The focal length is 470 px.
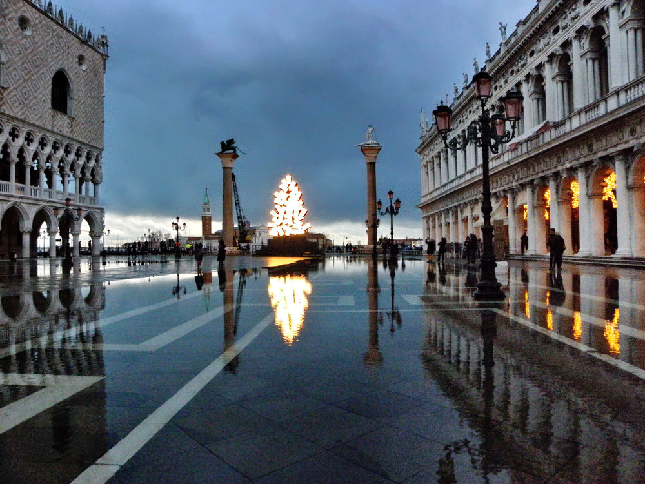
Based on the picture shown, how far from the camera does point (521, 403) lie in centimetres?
383

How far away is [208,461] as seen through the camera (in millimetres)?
2852

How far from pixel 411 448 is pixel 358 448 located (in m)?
0.34

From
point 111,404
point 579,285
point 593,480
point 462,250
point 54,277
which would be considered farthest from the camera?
point 462,250

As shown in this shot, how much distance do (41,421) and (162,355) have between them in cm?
213

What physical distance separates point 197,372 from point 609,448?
364cm

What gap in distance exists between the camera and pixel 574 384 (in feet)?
14.2

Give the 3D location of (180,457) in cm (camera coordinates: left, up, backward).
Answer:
(87, -132, -289)

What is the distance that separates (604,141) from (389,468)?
25.0 metres

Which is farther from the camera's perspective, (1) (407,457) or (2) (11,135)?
(2) (11,135)

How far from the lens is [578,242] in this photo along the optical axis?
30750 mm

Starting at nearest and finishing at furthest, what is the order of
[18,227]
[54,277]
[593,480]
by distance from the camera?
[593,480]
[54,277]
[18,227]

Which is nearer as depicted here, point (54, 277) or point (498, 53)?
point (54, 277)

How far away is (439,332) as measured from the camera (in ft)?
23.0

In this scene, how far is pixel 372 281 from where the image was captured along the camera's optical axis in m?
16.6

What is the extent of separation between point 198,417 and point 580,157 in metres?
26.9

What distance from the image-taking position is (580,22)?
25.7 m

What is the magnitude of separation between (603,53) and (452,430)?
1141 inches

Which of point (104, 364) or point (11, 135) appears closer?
point (104, 364)

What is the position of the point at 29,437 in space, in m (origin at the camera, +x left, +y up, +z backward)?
(2.00, -1.33, -3.21)

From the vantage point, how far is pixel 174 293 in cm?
1257

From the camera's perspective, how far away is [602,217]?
24547 millimetres

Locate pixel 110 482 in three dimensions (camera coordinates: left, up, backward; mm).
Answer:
(1165, -1321, -2590)
